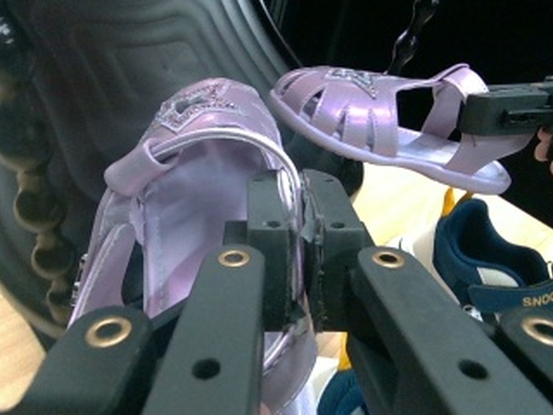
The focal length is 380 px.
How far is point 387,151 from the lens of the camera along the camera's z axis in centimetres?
22.9

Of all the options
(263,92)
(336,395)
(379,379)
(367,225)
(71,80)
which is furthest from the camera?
(367,225)

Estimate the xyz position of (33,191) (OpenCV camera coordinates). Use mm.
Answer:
(-81, -5, 122)

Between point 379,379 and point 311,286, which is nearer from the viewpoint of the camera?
point 379,379

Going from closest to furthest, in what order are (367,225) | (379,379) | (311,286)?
1. (379,379)
2. (311,286)
3. (367,225)

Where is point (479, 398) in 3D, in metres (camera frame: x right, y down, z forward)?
(0.025, 0.023, 0.046)

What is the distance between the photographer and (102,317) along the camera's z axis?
0.205 feet

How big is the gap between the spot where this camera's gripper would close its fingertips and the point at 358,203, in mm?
362

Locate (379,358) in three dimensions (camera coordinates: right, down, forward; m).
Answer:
(0.020, 0.029, 0.073)

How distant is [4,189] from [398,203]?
41.6cm

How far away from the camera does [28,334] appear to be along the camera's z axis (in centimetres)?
26.2

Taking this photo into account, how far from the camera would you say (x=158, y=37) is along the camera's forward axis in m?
0.273

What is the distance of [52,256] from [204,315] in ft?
0.371

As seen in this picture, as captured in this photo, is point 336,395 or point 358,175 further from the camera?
point 358,175

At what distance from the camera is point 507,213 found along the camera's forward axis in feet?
1.717

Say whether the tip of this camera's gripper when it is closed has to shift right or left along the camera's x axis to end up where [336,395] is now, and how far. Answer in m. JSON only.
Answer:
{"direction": "right", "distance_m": 0.025}

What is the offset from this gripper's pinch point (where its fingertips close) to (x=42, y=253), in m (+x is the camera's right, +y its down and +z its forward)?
(-0.097, 0.016, 0.030)

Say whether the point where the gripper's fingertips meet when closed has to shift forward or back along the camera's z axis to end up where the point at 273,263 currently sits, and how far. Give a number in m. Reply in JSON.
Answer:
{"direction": "back", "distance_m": 0.027}

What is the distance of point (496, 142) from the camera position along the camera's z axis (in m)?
0.230

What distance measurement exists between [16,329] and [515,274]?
0.369 m

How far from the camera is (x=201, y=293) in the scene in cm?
6.6

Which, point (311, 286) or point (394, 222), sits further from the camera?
point (394, 222)

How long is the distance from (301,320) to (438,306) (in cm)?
3.9

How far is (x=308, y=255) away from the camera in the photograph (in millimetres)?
92

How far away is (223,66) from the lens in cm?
29.8

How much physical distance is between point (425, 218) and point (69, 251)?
16.53 inches

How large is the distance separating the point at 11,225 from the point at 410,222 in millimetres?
404
